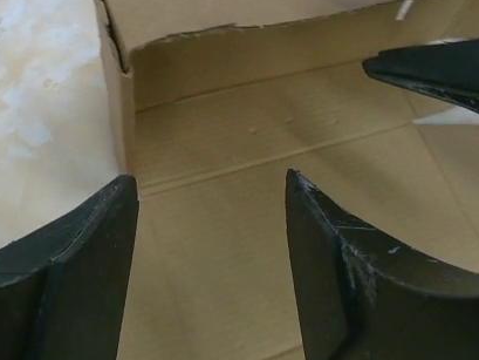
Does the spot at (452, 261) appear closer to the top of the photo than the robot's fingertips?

no

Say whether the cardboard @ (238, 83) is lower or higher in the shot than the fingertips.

higher

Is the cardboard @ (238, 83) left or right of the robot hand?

right

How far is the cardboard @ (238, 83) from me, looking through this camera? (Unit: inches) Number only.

10.5

